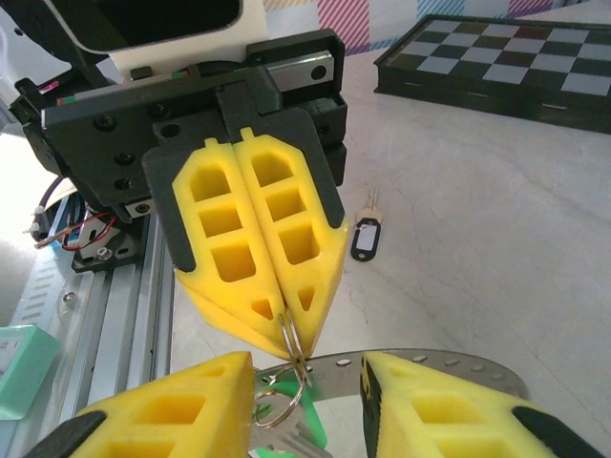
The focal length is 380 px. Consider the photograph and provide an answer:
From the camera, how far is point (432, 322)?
277mm

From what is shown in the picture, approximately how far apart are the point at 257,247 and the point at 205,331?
221 millimetres

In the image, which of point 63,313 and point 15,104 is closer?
point 15,104

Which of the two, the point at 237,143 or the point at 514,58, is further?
the point at 514,58

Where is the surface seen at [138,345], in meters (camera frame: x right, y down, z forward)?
(-0.130, 0.093, 0.299)

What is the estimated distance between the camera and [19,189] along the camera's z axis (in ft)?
1.593

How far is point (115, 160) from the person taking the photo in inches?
4.98

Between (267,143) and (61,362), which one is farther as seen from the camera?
(61,362)

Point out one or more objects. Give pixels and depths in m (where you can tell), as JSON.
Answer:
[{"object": "pale marbled tabletop", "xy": [459, 239], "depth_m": 0.326}, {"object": "black-headed key", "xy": [366, 237], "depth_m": 0.339}, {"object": "pale-green-headed key", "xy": [310, 426]}]

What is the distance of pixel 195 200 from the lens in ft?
0.340

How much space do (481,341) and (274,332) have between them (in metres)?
0.217

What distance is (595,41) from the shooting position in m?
0.447

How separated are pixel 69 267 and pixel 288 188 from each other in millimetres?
350

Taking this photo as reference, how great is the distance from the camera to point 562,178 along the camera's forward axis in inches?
14.04

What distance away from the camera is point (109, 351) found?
11.82 inches

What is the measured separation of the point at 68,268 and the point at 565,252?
17.74 inches

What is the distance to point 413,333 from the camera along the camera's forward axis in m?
0.273

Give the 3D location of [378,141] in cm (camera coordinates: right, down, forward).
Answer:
(9.1, -10.4, 44.1)
